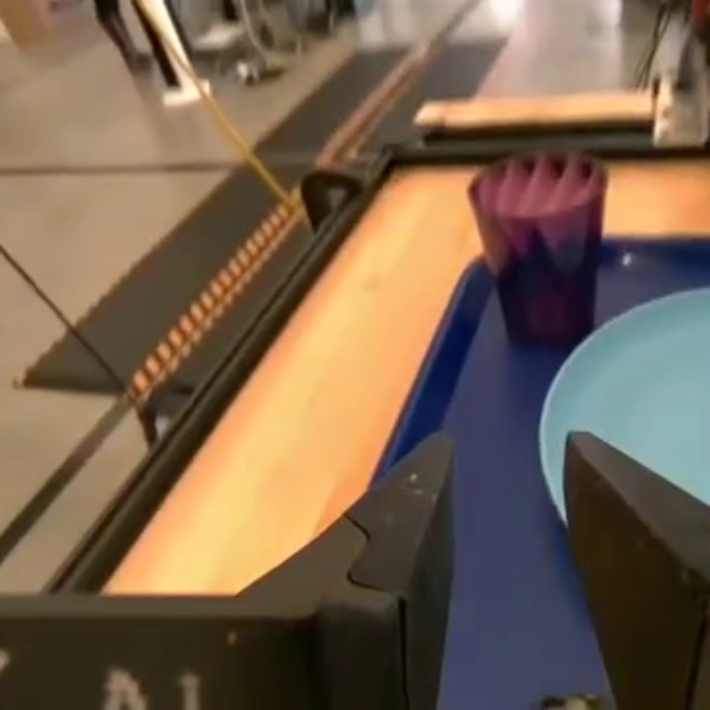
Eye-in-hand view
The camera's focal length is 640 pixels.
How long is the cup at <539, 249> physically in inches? about 4.9 in
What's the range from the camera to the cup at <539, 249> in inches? about 15.6 in
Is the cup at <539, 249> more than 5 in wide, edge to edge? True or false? false
